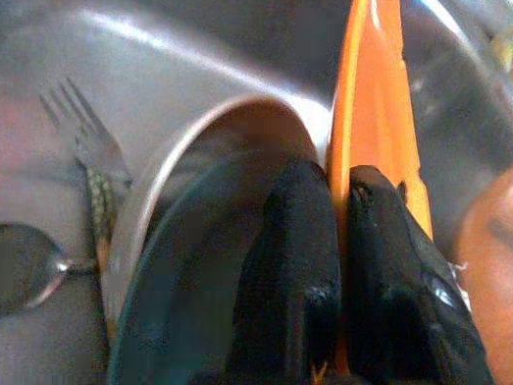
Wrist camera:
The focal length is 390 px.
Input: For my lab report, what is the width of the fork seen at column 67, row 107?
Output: 19 millimetres
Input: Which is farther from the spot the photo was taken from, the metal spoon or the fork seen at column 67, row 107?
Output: The fork
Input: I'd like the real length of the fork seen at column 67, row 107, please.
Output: 63 millimetres
